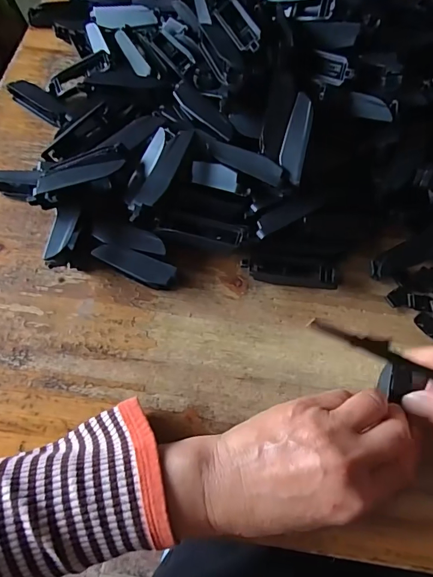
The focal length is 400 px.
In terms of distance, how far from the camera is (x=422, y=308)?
0.313m

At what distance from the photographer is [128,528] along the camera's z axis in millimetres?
212

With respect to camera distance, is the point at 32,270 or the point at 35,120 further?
the point at 35,120

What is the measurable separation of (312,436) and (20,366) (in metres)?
0.209

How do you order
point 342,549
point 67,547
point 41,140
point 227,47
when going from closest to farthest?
point 67,547
point 342,549
point 227,47
point 41,140

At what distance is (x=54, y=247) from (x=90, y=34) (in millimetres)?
243

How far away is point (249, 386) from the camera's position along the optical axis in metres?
0.289

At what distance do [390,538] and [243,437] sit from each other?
4.54 inches

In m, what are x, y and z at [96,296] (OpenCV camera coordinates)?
(-0.093, 0.007, 0.313)

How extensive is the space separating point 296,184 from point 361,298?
103 millimetres

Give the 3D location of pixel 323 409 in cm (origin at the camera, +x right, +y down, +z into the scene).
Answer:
(5.9, 6.7, 22.5)

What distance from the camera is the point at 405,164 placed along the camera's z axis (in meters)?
0.320

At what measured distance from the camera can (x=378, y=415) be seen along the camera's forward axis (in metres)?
0.224

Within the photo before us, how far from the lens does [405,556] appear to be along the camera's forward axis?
0.810ft

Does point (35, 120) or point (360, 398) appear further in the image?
point (35, 120)

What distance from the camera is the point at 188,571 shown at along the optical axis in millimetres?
366

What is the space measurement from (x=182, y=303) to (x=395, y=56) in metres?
0.252

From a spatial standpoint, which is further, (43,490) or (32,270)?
(32,270)

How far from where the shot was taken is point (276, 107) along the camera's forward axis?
29.8 cm

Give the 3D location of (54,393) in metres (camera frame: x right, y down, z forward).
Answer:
(-0.114, 0.074, 0.283)

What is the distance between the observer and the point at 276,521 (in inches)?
8.22

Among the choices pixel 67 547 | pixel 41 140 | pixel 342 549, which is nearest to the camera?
pixel 67 547

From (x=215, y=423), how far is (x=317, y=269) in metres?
0.137
